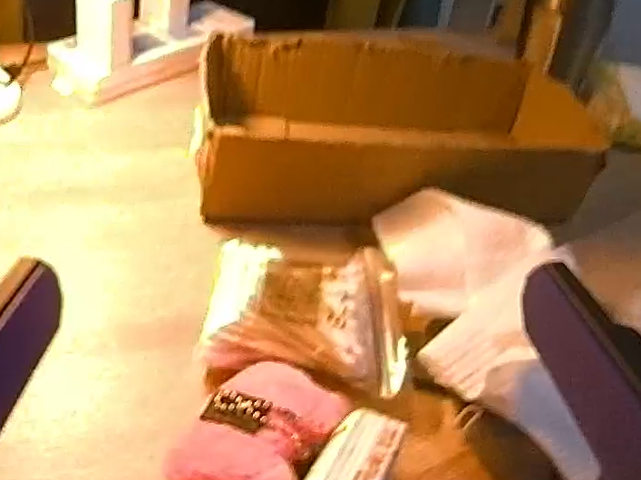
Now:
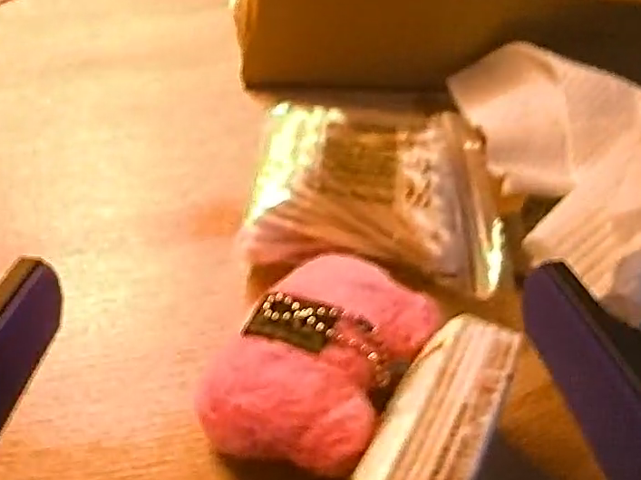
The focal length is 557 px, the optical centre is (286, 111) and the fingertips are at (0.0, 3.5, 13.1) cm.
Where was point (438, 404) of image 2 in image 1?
[339, 469]
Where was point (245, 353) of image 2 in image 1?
[200, 432]
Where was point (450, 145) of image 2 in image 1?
[367, 277]
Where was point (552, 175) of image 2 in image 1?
[451, 300]
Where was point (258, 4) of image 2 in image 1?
[215, 159]
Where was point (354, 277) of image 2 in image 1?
[284, 379]
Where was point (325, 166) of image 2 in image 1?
[265, 294]
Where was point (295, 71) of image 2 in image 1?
[245, 208]
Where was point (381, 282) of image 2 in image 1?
[304, 383]
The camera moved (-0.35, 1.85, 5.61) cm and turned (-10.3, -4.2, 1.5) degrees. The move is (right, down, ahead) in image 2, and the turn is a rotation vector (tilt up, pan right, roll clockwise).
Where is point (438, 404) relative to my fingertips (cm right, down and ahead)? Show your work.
Match in image 1: (339, 469)
Lens distortion: too large to triangulate
Depth ≈ 11.2 cm
Right of the camera ≈ 3.5 cm
Down from the camera ≈ 6.7 cm
From the fingertips = (right, down, depth) - fingertips = (3.5, 6.7, 11.2) - (0.0, 3.5, 13.1) = (3.5, 3.2, -1.9) cm
Between the fingers? no
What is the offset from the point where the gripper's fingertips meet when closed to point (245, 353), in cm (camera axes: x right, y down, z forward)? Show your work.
Match in image 1: (200, 432)
Lens distortion: too large to triangulate
Depth ≈ 13.7 cm
Right of the camera ≈ -1.1 cm
Down from the camera ≈ 6.4 cm
From the fingertips = (right, down, depth) - fingertips = (-1.1, 6.4, 13.7) - (0.0, 3.5, 13.1) = (-1.1, 2.9, 0.6) cm
Between the fingers? no
